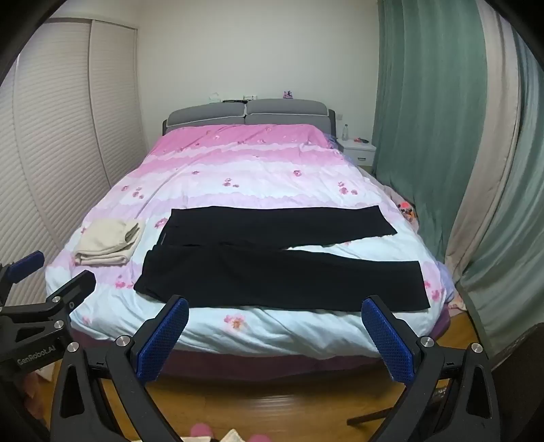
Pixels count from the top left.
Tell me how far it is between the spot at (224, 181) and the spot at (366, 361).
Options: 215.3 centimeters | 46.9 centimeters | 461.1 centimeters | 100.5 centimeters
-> 100.5 centimeters
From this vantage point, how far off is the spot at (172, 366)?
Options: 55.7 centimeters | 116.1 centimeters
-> 55.7 centimeters
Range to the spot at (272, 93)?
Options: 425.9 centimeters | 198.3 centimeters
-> 198.3 centimeters
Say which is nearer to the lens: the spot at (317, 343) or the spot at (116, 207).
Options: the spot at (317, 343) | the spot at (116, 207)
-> the spot at (317, 343)
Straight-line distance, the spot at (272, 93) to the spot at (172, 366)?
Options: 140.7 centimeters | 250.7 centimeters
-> 250.7 centimeters
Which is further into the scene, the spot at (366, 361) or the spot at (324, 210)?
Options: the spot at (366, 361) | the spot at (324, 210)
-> the spot at (324, 210)
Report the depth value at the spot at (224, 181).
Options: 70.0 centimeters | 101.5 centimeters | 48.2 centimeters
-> 101.5 centimeters
